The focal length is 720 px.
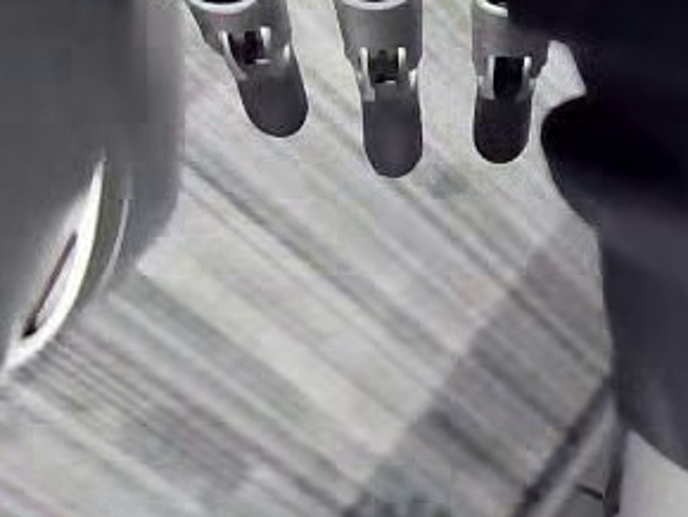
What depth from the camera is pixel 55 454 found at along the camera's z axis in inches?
23.10

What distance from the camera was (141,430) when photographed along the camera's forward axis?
60.2 cm

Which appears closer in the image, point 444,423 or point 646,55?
point 646,55

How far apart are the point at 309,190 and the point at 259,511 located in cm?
27.7

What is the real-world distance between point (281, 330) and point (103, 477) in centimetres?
17.3

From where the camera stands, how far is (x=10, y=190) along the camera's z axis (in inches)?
5.08

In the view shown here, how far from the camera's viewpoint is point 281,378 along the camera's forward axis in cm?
63.1

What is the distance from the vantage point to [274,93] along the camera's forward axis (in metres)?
0.164

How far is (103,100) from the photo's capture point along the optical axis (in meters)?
0.144

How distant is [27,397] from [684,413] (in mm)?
587

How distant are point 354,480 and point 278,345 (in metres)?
0.143

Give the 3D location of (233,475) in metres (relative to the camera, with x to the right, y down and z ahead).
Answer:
(-0.089, 0.183, 0.622)

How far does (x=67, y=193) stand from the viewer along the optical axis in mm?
147

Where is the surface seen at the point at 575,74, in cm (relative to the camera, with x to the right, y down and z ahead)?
(23.5, -18.7, 69.9)

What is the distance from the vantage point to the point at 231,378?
24.39 inches

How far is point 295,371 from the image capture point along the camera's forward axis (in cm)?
63.4

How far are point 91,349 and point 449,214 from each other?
0.320 metres

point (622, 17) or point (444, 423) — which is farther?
point (444, 423)

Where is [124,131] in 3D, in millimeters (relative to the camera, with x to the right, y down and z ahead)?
(-44, -26, 159)

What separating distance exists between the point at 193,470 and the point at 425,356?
0.219 meters
